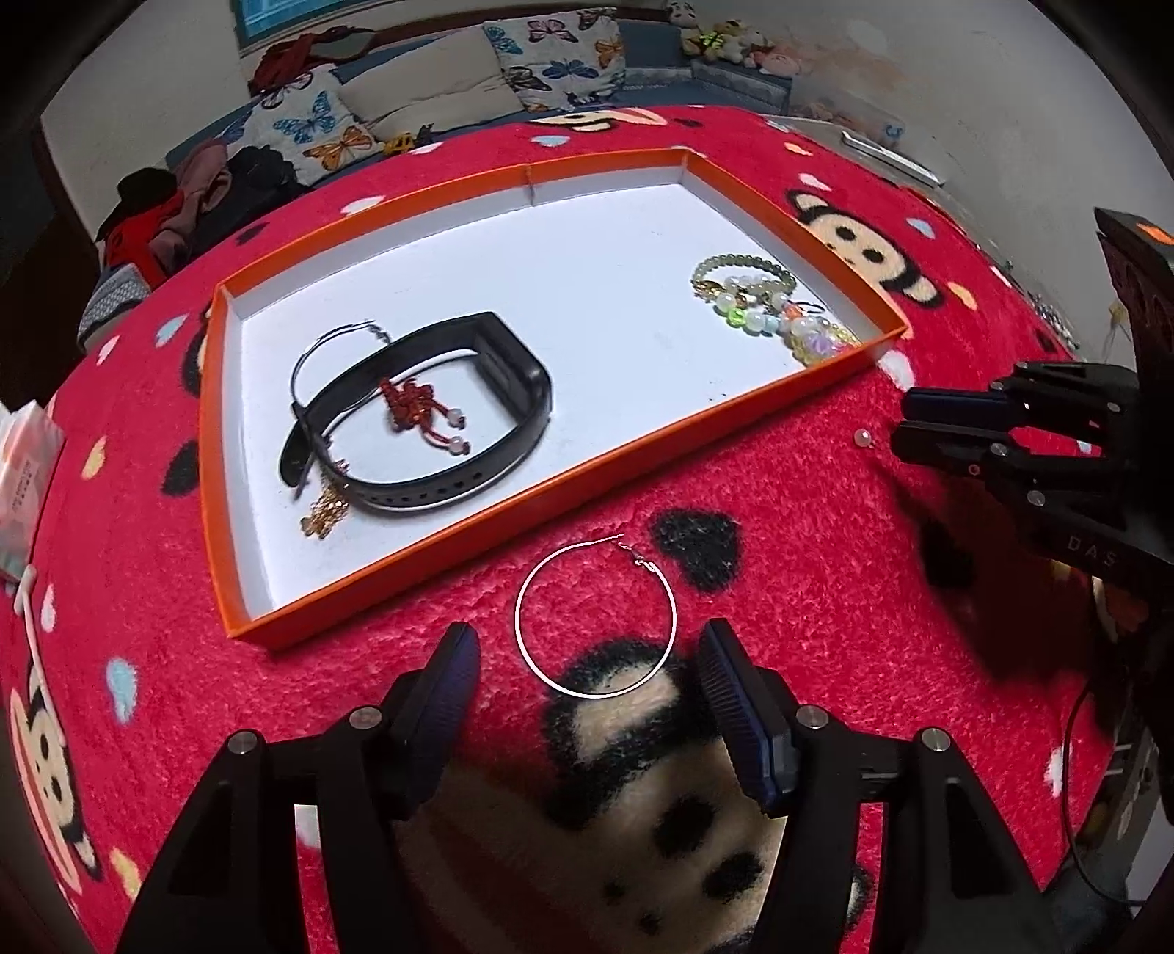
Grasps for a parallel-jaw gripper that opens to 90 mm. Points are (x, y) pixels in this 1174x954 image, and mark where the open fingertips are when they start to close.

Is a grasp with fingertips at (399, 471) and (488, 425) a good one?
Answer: No

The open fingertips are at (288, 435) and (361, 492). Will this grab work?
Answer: No

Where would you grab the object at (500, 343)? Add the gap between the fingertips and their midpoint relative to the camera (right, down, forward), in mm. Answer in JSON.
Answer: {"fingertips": [[332, 509], [557, 392]], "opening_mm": 90, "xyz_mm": [-49, -21, 148]}

